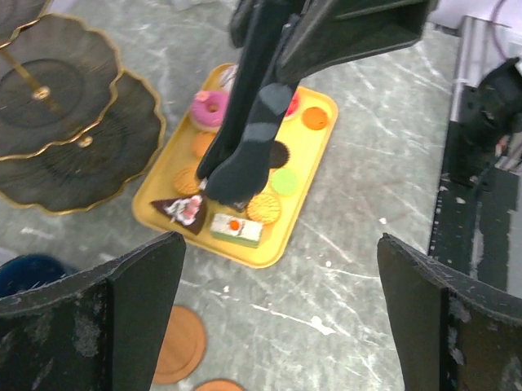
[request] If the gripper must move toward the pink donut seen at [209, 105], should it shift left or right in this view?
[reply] left
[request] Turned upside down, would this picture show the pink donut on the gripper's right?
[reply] yes
